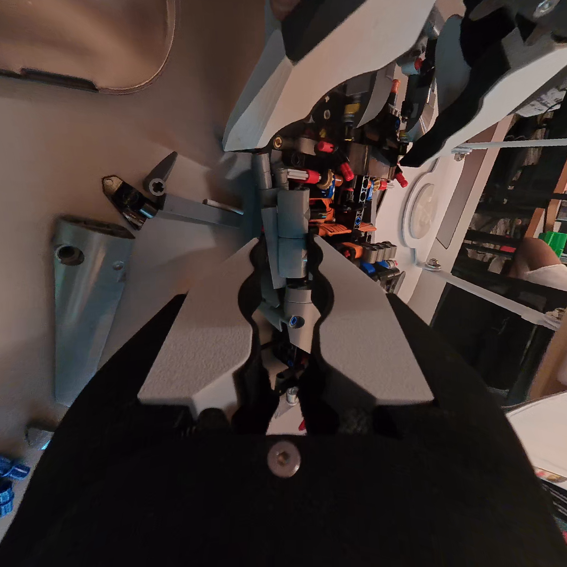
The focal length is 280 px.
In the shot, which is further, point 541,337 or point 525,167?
point 525,167

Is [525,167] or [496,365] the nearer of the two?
[496,365]

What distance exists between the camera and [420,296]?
1.380 feet

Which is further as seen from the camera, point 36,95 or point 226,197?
point 226,197

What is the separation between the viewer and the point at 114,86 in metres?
0.094

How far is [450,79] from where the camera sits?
0.462ft

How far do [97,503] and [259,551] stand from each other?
2.6 centimetres

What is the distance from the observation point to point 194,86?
121 mm

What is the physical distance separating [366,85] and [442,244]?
35.9 centimetres

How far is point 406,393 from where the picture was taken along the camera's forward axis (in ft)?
0.217

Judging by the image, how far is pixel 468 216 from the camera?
0.461 metres

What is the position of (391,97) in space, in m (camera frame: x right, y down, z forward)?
(0.068, -0.119, 0.167)

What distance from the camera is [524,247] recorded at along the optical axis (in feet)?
3.900

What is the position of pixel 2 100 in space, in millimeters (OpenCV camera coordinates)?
(-90, -59, 87)

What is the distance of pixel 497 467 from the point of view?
0.178 ft

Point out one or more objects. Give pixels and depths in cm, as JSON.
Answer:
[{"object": "grey side panel", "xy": [291, 231], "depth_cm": 13.7}]

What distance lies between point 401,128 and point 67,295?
0.665 feet

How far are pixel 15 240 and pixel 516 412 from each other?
31.1cm
